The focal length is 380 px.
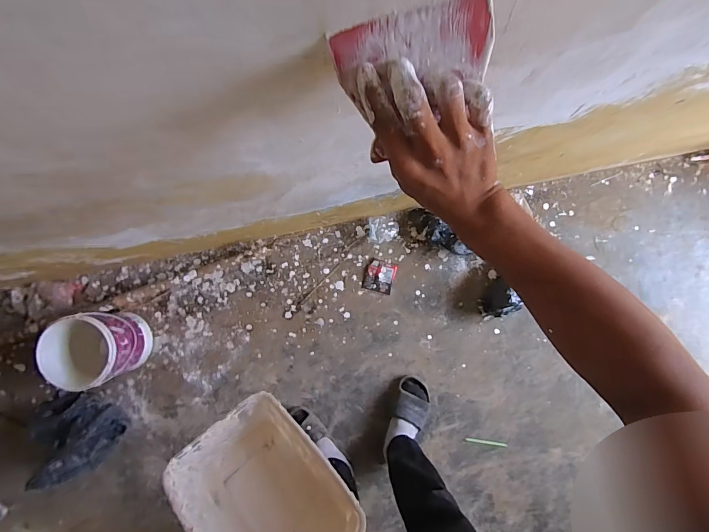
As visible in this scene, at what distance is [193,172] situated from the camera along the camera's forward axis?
0.541 metres

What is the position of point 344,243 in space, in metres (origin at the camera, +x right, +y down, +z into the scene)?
(-0.025, -0.065, 1.144)

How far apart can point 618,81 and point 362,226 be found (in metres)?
0.747

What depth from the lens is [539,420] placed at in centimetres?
111.1

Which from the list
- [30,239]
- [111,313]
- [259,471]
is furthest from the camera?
[111,313]

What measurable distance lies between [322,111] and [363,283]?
751mm

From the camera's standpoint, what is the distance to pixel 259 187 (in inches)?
25.70

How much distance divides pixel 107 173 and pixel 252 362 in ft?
2.465

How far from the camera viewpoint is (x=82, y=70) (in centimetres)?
29.5

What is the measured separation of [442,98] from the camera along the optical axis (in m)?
0.280

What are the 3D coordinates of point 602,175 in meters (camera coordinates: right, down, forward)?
(0.755, -0.271, 1.104)

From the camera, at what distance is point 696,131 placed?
0.850 metres

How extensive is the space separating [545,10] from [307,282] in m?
0.915

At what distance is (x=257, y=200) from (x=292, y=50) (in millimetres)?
446

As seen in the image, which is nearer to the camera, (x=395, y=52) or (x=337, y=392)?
(x=395, y=52)

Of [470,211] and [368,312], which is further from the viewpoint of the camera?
[368,312]

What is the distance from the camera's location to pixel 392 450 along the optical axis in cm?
100.8

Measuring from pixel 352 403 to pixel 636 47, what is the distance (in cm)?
101.8

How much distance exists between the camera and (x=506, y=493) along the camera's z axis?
1097 millimetres

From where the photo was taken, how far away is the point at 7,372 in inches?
45.49

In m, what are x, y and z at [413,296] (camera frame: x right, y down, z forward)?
(0.182, 0.094, 1.130)

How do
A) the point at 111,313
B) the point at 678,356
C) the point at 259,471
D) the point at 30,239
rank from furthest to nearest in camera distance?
the point at 111,313
the point at 30,239
the point at 259,471
the point at 678,356
